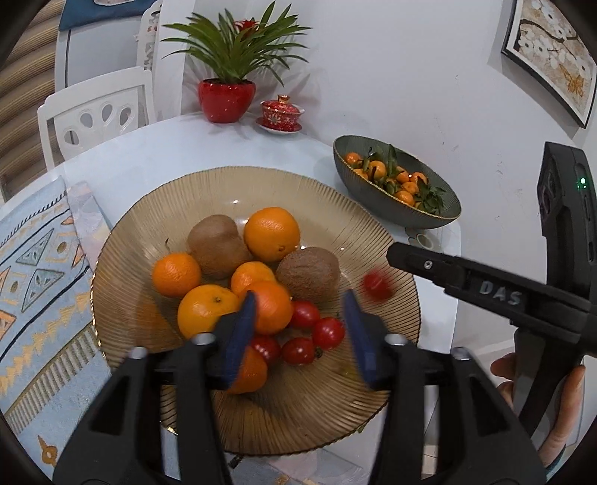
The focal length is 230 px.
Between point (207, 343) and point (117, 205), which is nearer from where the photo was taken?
point (207, 343)

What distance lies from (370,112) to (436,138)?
0.541 feet

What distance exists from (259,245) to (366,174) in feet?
0.81

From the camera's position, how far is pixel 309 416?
4.94 inches

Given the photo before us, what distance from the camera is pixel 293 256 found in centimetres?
21.4

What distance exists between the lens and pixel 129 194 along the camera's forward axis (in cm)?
27.4

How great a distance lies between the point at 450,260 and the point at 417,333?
0.247 ft

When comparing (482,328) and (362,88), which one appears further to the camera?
(482,328)

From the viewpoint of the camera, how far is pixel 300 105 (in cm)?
54.6

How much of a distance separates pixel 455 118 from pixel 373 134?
20.5 centimetres

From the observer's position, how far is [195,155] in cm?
38.9

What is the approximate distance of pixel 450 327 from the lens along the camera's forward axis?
0.25m

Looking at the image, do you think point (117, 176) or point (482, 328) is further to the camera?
point (482, 328)

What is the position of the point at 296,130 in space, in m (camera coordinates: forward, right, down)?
(0.524, -0.005, -0.267)

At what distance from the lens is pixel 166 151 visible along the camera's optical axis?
1.250ft

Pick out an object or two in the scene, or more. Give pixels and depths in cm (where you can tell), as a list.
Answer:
- orange [270,311]: 15.7 cm
- ribbed amber glass bowl [261,175]
- blurred red tomato [376,285]

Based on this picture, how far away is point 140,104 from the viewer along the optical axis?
18.44 inches

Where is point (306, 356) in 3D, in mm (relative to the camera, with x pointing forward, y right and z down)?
(164, 7, 92)
